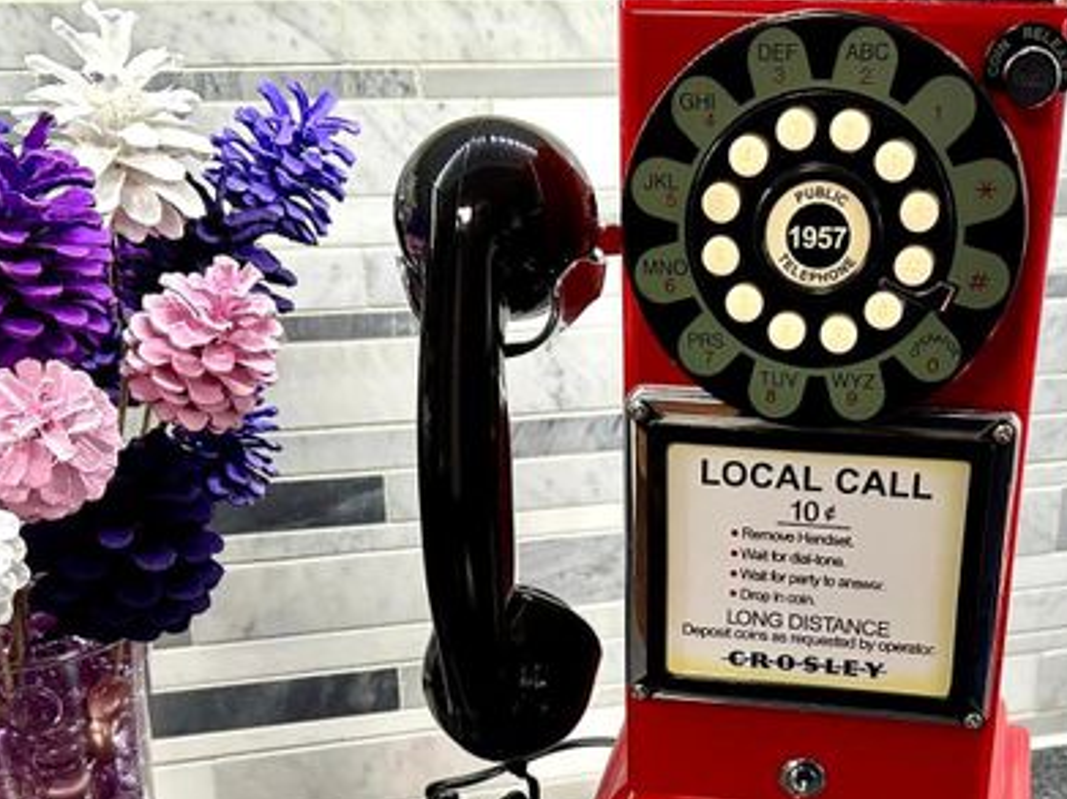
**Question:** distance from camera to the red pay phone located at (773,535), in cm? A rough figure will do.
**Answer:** I'd estimate 79 centimetres.

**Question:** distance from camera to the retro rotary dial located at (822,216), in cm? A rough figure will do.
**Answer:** I'd estimate 73 centimetres.

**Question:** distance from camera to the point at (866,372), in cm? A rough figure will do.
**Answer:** I'd estimate 74 centimetres.

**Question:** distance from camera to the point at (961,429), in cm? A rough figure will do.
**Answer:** I'd estimate 76 centimetres.

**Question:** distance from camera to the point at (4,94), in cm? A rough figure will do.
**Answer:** I'd estimate 93 centimetres.

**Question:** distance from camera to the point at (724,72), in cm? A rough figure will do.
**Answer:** I'd estimate 73 centimetres.

